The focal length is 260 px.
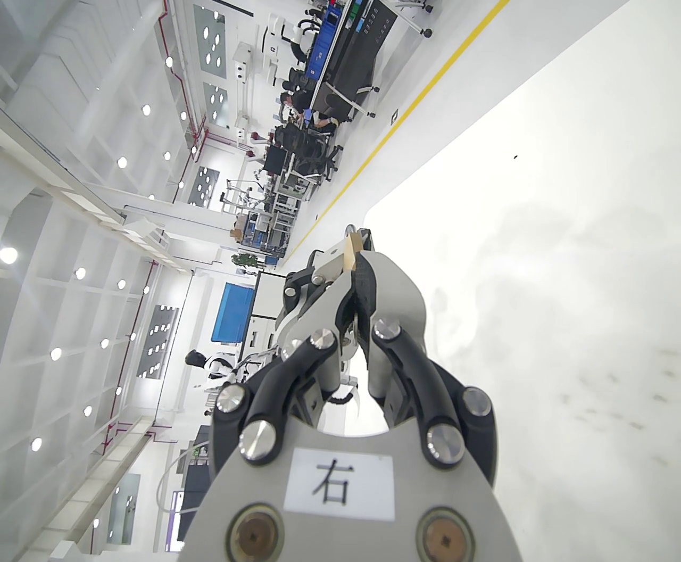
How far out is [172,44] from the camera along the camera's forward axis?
4.136m

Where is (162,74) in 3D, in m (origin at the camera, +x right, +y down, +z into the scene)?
(-3.220, -3.318, 4.150)

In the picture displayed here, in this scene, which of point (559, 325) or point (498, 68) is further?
point (498, 68)

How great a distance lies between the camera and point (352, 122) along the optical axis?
3.695 meters

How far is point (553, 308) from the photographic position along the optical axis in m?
0.220

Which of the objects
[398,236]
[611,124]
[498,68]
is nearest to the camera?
[611,124]

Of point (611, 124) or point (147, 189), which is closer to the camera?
point (611, 124)

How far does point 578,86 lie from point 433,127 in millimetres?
1716

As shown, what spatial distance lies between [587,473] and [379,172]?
8.224 feet

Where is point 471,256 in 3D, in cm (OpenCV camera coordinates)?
(15.9, -1.0, 31.8)

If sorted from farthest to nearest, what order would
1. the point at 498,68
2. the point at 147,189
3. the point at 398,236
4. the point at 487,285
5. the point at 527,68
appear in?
the point at 147,189
the point at 498,68
the point at 527,68
the point at 398,236
the point at 487,285

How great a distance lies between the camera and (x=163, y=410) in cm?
513.9

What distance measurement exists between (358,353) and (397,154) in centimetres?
202.3

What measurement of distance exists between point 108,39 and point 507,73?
4.486 metres

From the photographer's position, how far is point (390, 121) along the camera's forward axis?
243.5cm

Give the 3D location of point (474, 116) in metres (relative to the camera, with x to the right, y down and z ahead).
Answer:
(0.714, -0.814, 1.380)

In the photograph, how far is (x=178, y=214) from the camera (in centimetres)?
428.9

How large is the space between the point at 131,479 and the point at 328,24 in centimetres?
775.1

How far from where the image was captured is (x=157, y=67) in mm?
3972

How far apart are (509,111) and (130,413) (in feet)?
24.566

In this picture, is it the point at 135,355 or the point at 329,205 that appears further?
the point at 135,355

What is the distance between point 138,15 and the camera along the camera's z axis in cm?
308.8

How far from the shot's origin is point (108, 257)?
4143 millimetres
